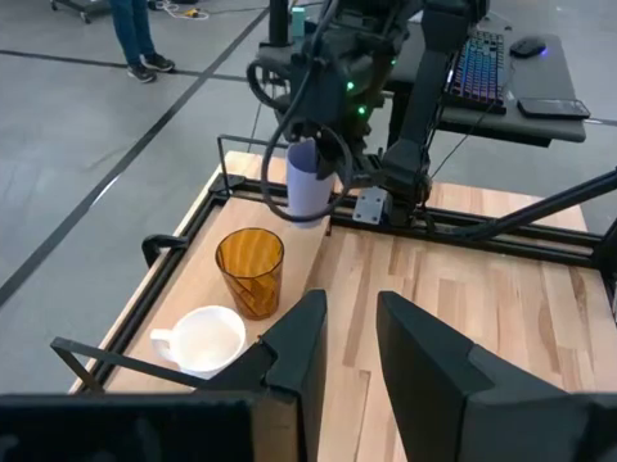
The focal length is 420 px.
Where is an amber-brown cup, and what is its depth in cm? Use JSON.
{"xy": [250, 249], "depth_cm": 58.0}
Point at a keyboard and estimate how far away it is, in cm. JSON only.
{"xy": [474, 91], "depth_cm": 98.0}
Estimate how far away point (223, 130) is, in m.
2.589
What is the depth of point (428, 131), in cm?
65.1
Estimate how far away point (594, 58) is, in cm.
328.2
